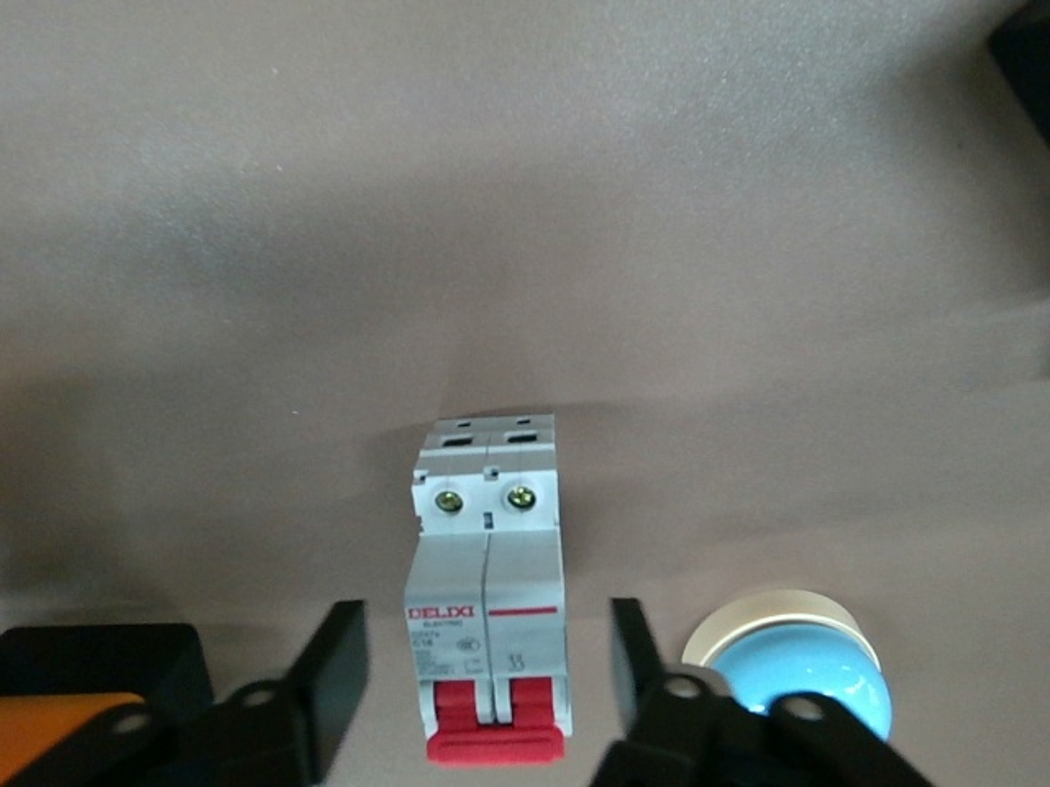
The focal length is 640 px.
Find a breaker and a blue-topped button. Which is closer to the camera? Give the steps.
Breaker: at (486, 599), depth ≈ 13.9 cm
Blue-topped button: at (786, 671), depth ≈ 19.2 cm
Compare the depths: 13.9 < 19.2
Answer: breaker
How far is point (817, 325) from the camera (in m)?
0.181
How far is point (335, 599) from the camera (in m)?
0.219
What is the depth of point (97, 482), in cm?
20.5
